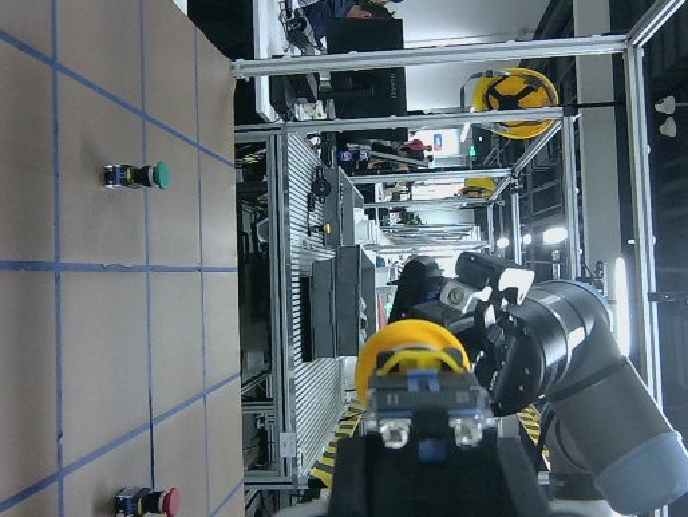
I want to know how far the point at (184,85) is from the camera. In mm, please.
Around 1174 millimetres.
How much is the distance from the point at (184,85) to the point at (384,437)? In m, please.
Around 1.140 metres.
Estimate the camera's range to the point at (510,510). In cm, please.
Around 12.5 centimetres.
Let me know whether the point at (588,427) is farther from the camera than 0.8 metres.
No.
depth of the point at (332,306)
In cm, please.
Around 219.9 centimetres.
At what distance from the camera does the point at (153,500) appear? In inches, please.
Around 34.1 inches.
